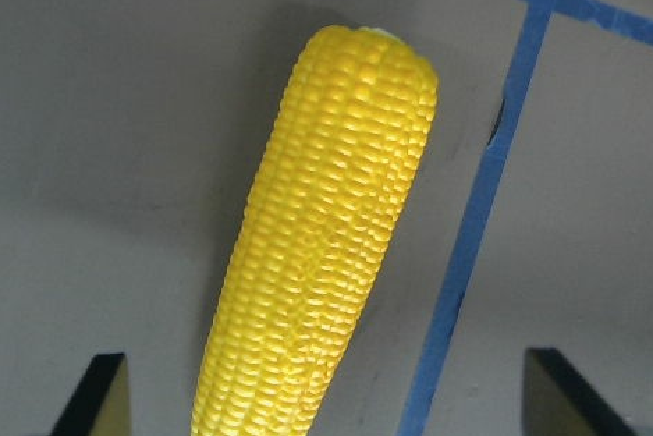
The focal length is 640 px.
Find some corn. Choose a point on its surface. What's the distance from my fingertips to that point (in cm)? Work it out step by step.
Where the fingertips would meet: at (319, 365), depth ≈ 16.0 cm
Corn: at (336, 174), depth ≈ 20.0 cm
Forward = object depth - fingertip depth = 20.0 - 16.0 = 4.0 cm
Right of the fingertips ≈ 0.8 cm
Down from the fingertips ≈ -4.5 cm
Distance = sqrt(forward^2 + right^2 + down^2) = sqrt(4.0^2 + 0.8^2 + (-4.5)^2) = 6.1 cm
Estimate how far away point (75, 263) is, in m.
0.238
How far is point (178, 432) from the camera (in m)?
0.244
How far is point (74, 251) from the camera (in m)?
0.238
